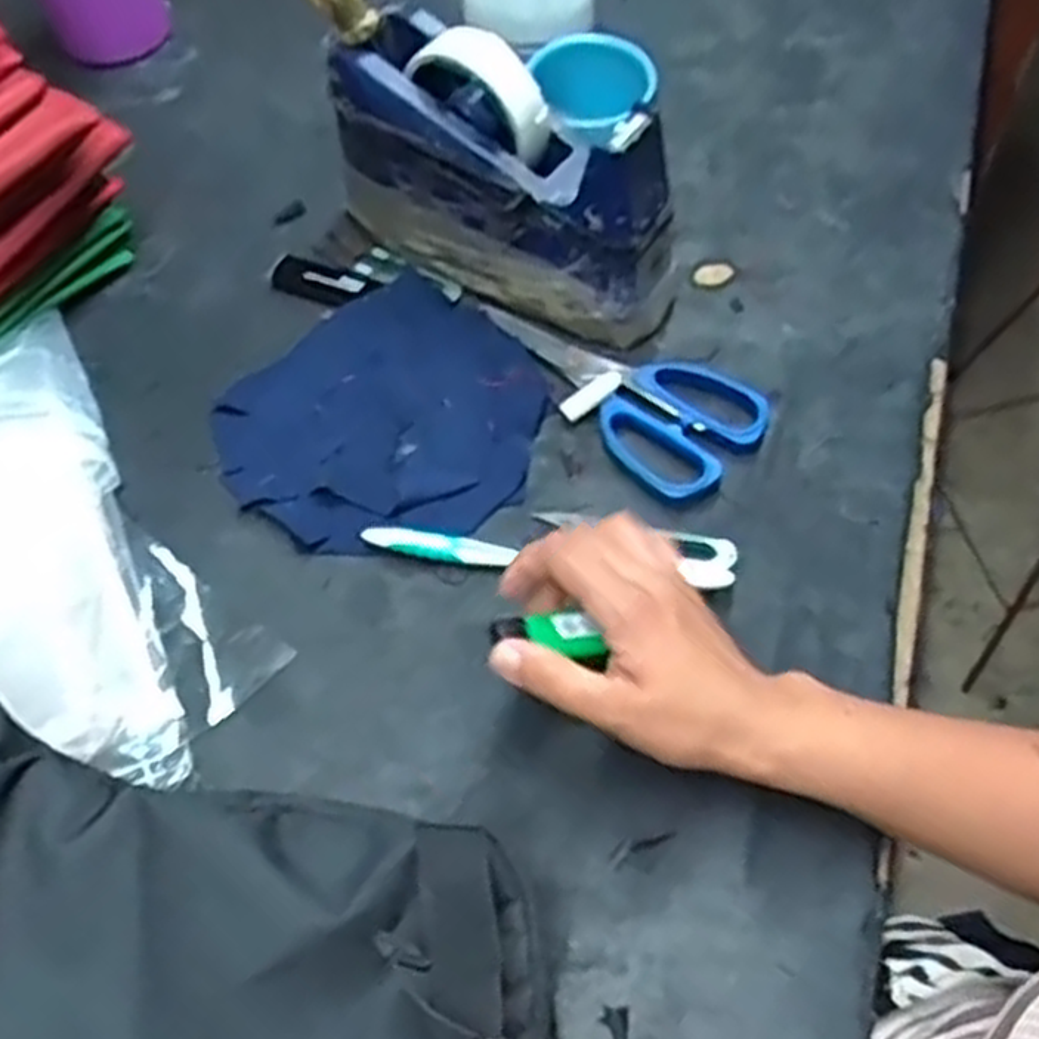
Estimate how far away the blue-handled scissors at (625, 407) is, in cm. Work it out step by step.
Edges: (481, 308), (766, 433)
Real size across the line of sight ≈ 17.0 cm
Apparent size = √((766 - 481)² + (433 - 308)²) = 311 px
Focal length ≈ 1060 px
Distance = focal length × real size / apparent size = 1060 × 17.0 / 311 = 57.9 cm
